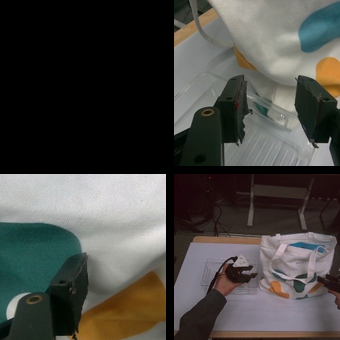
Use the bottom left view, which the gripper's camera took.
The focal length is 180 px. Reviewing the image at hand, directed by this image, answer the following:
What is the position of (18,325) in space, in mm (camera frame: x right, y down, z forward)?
(-20, 22, 60)

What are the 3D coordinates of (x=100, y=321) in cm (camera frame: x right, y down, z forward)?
(1.5, 5.5, 15.2)

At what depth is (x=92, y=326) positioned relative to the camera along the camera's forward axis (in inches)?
6.06

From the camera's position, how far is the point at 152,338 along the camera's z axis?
0.146m

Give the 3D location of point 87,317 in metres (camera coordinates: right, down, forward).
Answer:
(0.004, 0.051, 0.155)

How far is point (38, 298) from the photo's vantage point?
73 mm

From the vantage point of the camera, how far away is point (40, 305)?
0.068 metres

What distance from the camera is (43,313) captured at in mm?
63

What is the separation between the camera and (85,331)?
156 millimetres

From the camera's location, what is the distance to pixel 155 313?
0.459ft

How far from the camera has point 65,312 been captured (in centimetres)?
7.6

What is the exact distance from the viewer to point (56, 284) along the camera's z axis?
75 mm
